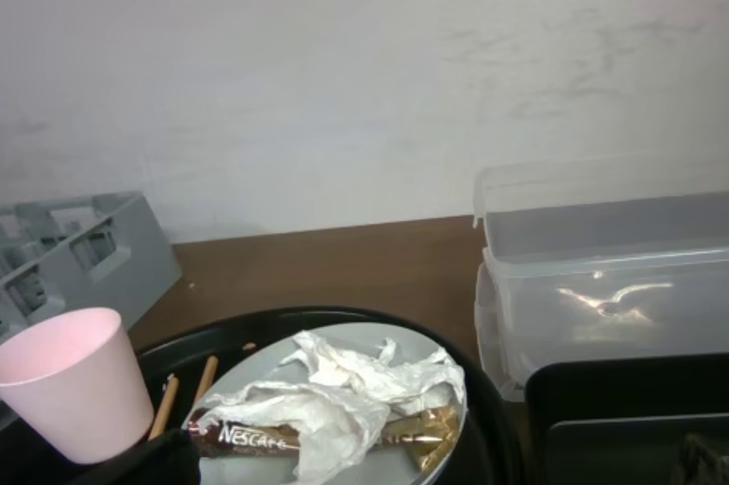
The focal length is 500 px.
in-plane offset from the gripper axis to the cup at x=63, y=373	left: 21.5 cm and down: 9.9 cm
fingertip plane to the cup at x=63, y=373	16.2 cm
